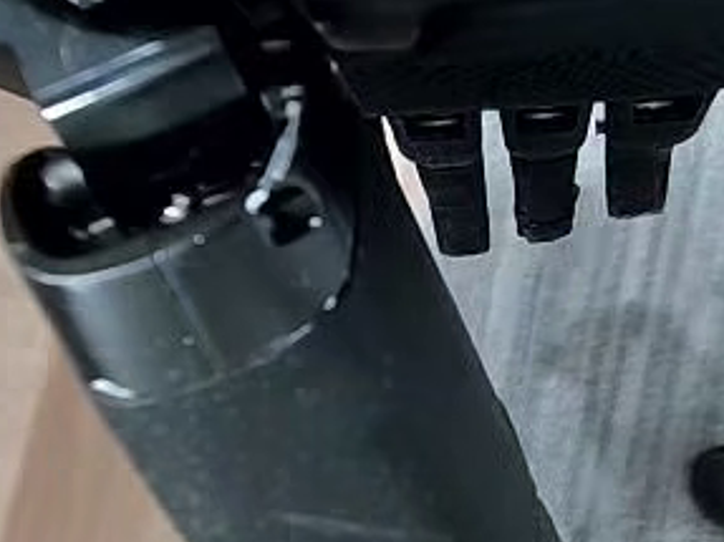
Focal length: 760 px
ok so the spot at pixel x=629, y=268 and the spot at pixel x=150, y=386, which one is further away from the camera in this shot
The spot at pixel x=629, y=268
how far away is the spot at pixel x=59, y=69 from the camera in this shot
6.5 centimeters
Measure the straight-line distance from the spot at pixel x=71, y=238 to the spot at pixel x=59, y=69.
1.4 centimeters
